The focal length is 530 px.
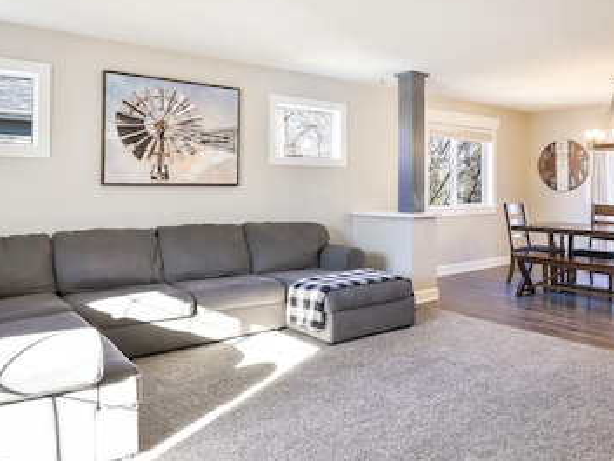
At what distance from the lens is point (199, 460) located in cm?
234

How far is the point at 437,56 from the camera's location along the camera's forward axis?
4.57 m

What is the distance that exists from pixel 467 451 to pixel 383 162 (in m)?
4.24

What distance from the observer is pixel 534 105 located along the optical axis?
7249mm

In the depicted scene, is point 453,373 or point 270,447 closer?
point 270,447

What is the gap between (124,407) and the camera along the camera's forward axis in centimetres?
232

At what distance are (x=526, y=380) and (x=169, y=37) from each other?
11.7ft

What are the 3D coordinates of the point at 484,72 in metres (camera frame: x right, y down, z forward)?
(1.81, -1.61, 5.17)

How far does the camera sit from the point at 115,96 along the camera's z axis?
14.2ft

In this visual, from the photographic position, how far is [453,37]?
13.1 feet

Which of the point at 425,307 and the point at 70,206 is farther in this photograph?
the point at 425,307

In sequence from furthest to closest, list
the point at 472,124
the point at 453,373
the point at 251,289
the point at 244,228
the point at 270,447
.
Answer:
1. the point at 472,124
2. the point at 244,228
3. the point at 251,289
4. the point at 453,373
5. the point at 270,447

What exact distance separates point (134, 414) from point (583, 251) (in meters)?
5.00

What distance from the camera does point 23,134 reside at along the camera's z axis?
3.96 meters

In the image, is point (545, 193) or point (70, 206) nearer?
point (70, 206)

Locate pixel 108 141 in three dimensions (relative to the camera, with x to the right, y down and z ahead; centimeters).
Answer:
(-160, -73, 432)

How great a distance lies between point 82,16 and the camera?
3675 millimetres

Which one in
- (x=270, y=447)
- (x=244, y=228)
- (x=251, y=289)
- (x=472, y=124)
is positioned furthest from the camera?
(x=472, y=124)

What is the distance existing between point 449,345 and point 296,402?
1.44 metres

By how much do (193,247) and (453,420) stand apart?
2.56m

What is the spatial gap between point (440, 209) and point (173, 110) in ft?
12.7

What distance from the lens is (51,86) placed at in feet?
13.2

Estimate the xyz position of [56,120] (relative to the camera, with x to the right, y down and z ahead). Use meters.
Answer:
(-1.91, -0.85, 4.08)
